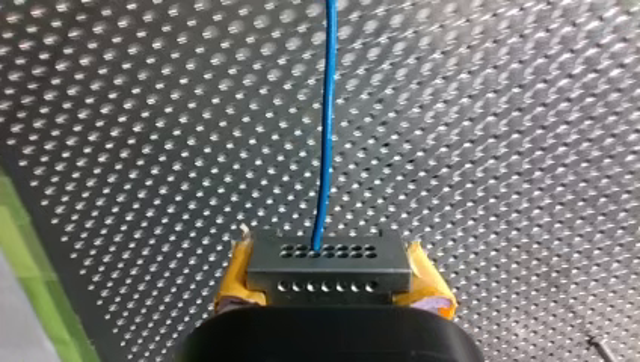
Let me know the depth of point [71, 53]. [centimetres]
35.2 cm
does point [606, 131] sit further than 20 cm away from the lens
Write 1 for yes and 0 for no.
1
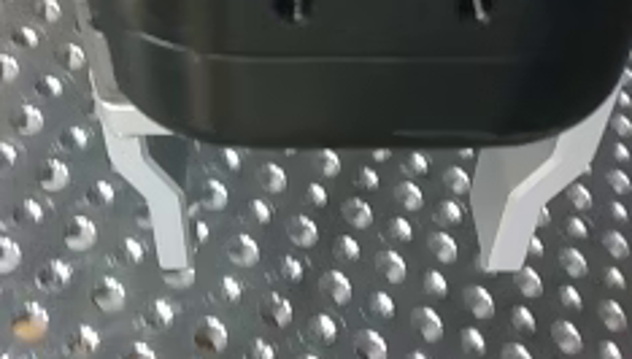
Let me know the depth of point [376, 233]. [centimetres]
24.5 cm
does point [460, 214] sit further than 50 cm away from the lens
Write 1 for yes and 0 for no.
0
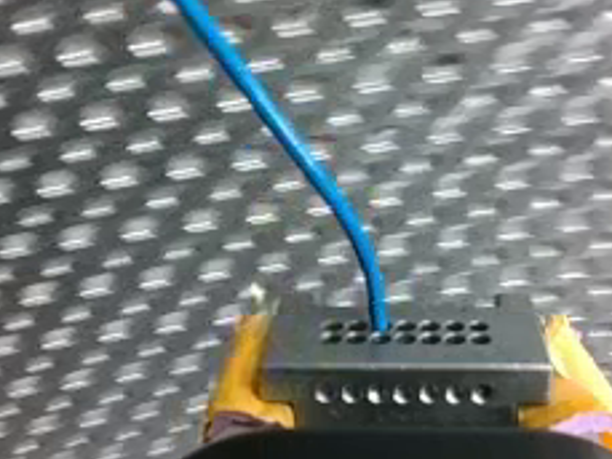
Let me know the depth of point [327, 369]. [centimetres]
12.2 cm
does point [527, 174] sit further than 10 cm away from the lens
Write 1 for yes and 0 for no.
1
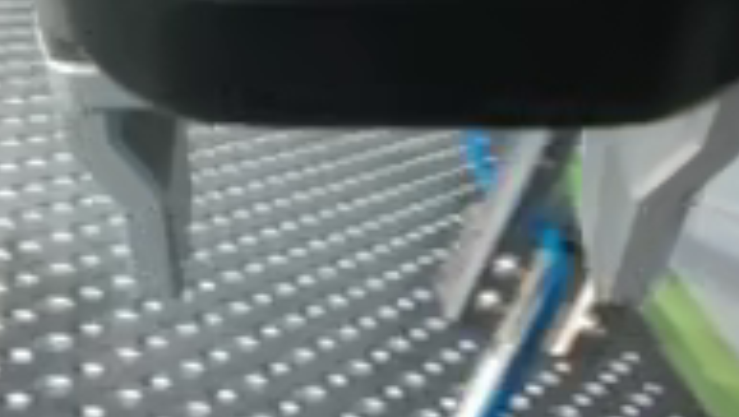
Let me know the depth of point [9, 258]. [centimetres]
35.8 cm
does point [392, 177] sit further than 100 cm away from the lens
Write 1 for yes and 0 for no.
0
